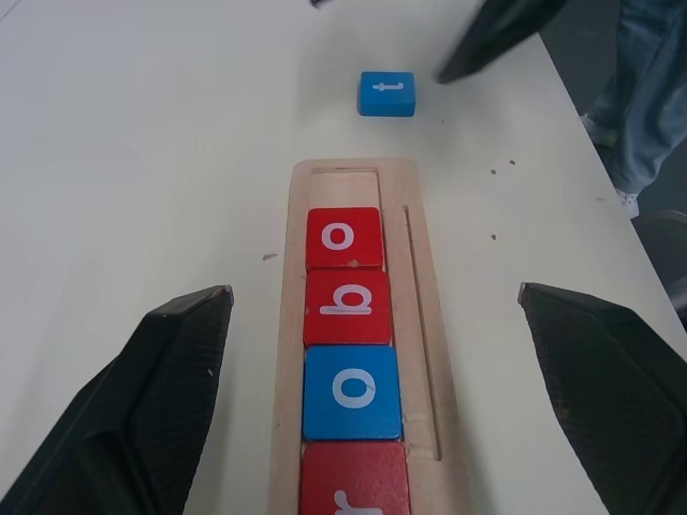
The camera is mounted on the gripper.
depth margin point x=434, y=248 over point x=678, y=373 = 102 mm
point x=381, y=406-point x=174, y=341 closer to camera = Point x=174, y=341
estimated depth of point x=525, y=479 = 118 mm
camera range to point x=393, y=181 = 181 mm
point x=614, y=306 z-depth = 78 mm
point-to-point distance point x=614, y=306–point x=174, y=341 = 80 mm
